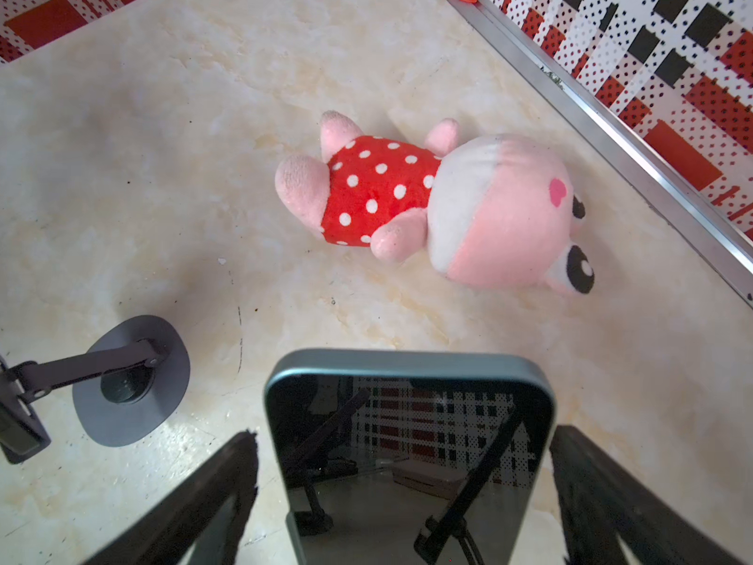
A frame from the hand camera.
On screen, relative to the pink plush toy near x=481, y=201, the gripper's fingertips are lower.
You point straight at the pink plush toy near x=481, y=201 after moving 4.5 cm to the right and 4.3 cm up.
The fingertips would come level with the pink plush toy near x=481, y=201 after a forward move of 11.1 cm.
